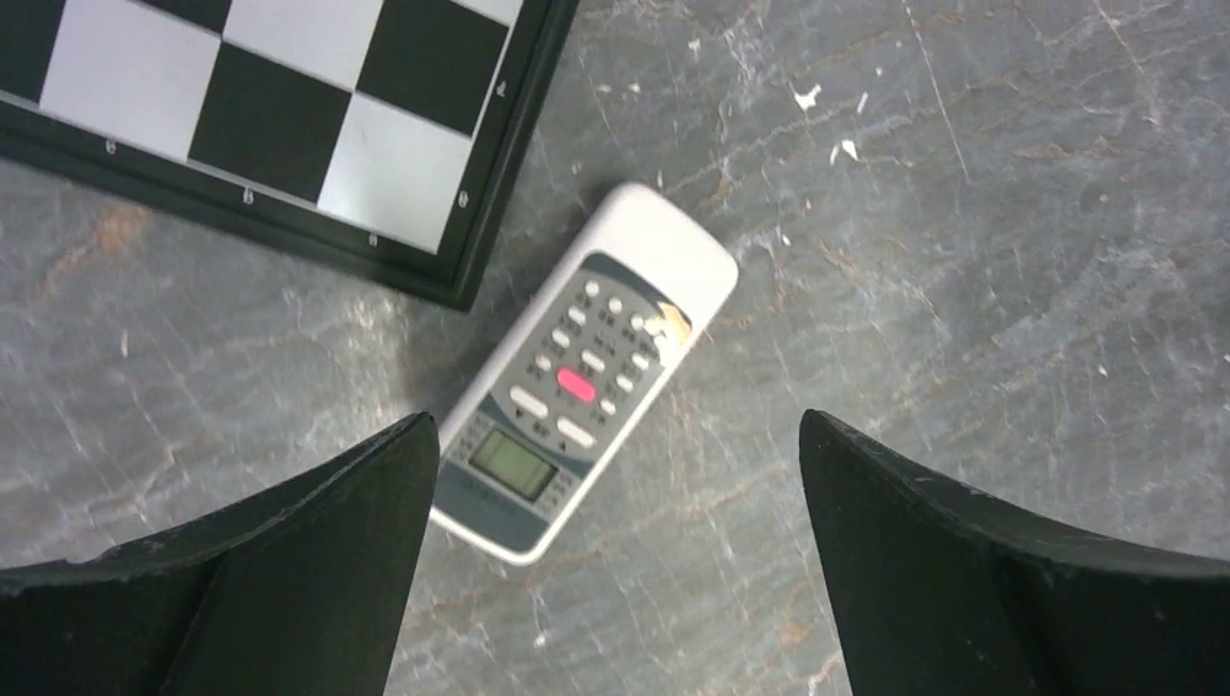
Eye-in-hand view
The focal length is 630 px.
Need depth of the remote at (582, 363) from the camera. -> about 21.0 cm
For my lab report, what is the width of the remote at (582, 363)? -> about 5.3 cm
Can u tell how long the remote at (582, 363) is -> about 13.2 cm
